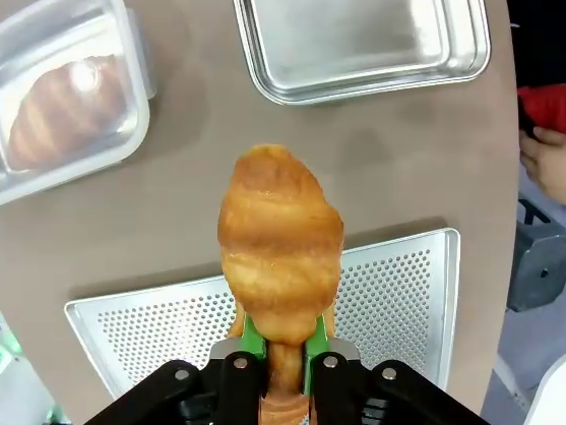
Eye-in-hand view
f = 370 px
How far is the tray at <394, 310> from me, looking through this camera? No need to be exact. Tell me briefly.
Estimated at 0.37 m.
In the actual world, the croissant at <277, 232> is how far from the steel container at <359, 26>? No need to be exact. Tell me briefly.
About 0.23 m, straight-line.
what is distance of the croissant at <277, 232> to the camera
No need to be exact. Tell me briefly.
Roughly 0.11 m from the viewpoint.
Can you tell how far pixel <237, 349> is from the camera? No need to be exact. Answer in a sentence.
It's roughly 0.11 m from the lens.
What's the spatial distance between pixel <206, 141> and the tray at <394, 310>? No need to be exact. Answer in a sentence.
My estimate is 0.25 m.
